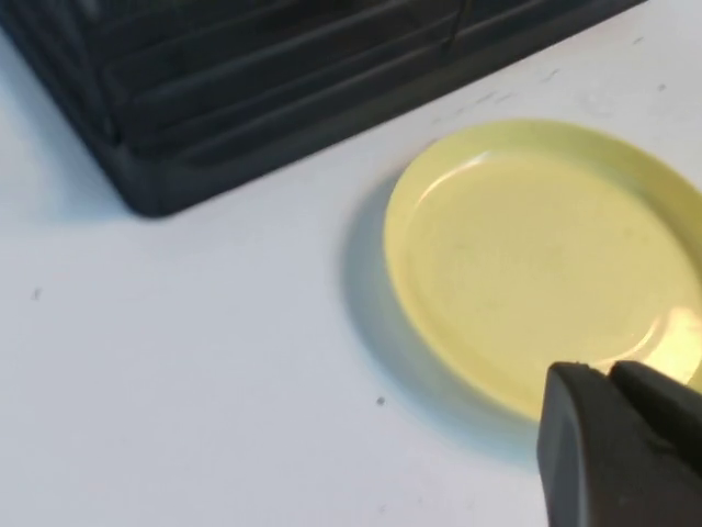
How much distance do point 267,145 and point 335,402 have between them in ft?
0.483

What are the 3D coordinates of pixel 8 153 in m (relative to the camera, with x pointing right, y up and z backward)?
(-0.193, 0.065, -0.376)

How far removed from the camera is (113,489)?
0.273m

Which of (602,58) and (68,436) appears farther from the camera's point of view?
(602,58)

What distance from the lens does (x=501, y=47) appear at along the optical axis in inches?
17.02

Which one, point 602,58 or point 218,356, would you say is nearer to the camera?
point 218,356

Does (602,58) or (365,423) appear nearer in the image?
(365,423)

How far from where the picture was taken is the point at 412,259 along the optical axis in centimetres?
35.9

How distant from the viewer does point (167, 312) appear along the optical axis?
322mm

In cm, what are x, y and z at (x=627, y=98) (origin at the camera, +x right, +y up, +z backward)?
(17.8, 11.1, -43.7)

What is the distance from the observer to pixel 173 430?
0.289 meters

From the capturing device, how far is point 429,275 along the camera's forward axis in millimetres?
356

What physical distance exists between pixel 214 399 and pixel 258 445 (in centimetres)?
2.9

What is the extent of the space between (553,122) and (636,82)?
97 millimetres

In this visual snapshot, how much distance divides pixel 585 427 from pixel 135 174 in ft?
0.923

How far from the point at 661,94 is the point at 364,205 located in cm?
22.3

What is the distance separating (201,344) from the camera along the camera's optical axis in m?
0.314

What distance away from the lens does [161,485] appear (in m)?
0.276

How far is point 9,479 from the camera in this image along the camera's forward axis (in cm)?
27.2

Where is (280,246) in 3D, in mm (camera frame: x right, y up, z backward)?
(-39, 12, -349)

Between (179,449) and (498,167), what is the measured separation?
241mm
